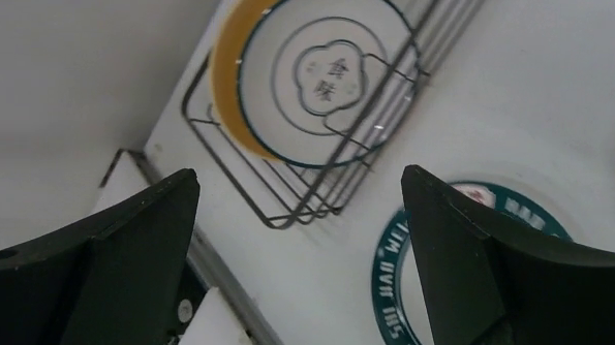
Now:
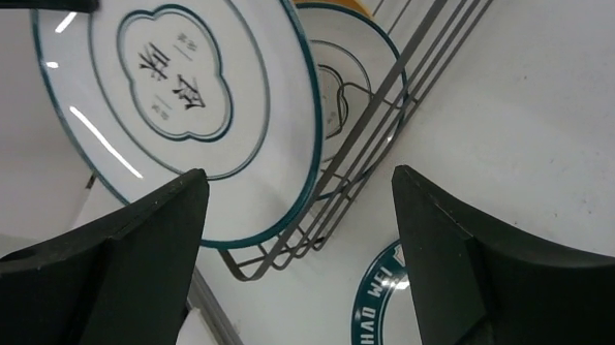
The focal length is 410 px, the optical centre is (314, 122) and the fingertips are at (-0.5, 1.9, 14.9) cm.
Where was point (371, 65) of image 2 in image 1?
[387, 39]
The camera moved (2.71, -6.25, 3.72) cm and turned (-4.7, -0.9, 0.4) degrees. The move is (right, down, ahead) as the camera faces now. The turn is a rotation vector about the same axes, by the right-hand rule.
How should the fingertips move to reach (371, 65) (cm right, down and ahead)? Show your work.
Match in image 1: (387, 39)
Lens distortion: small
Without the rotation = (387, 39) rotated by (4.7, 0.9, -0.4) degrees = (395, 2)
Parallax in y = 2 - 65 = -63 px
Pixels from centre = 2 - 122 = -120 px
Depth = (focal length * move down - pixels from centre * move ahead) / parallax = (410 * (-6.25) - (-120) * 3.72) / (-63) = (-2562.5 - (-446.4)) / (-63) = -2116.1 / (-63) = 33.6 cm
Right of the camera = (x - centre x) * depth / focal length = (371 - 314) * 33.6 / 410 = 4.7 cm
Down from the camera = (y - centre y) * depth / focal length = (65 - 122) * 33.6 / 410 = -4.7 cm
Offset = (right, down, depth) - fingertips = (4.7, -4.7, 33.6) - (-0.5, 1.9, 14.9) = (5.2, -6.6, 18.7) cm
If I closed now, would that point be between the fingertips? no
